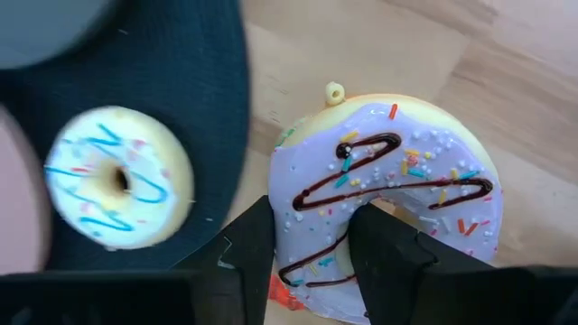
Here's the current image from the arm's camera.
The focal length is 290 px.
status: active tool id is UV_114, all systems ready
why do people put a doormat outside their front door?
so people can wipe dirt off their shoes before coming in.
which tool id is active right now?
the active tool id is UV_114.
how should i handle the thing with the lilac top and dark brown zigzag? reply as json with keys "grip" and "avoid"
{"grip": "pinch the ring gently, with one finger through the hole", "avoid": "squeezing hard or scraping the decorated top"}
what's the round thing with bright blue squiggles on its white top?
it's a small donut, or a toy that looks like one.
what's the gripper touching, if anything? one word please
donut
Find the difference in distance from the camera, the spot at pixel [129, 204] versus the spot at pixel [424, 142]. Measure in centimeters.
7.8 cm.
